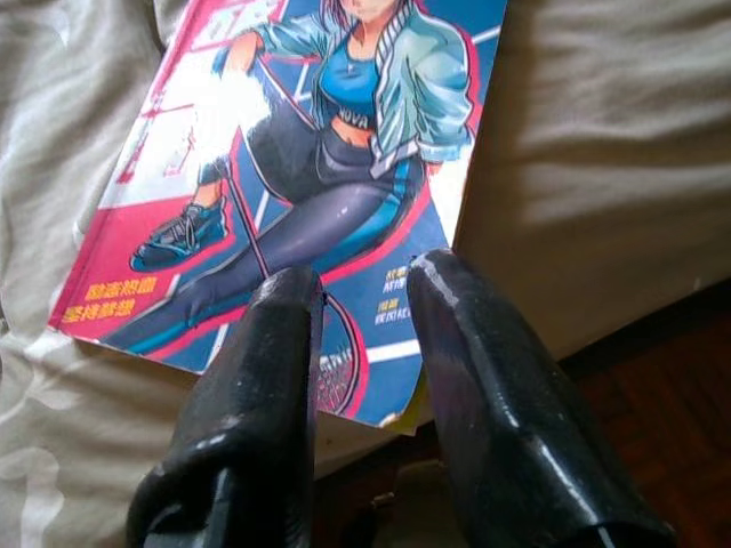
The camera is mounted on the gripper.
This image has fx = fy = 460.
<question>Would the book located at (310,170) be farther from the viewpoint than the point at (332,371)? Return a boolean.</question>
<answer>true</answer>
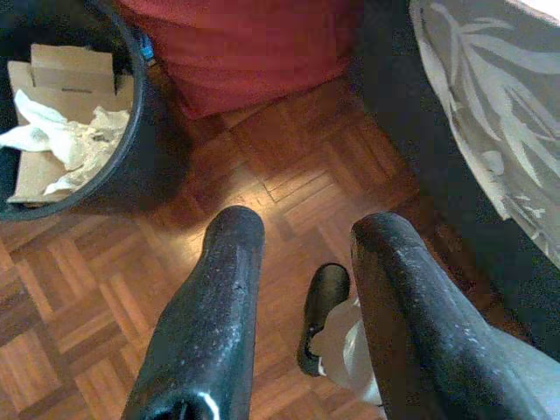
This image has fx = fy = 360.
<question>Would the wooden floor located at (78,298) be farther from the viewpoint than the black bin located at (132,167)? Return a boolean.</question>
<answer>true</answer>
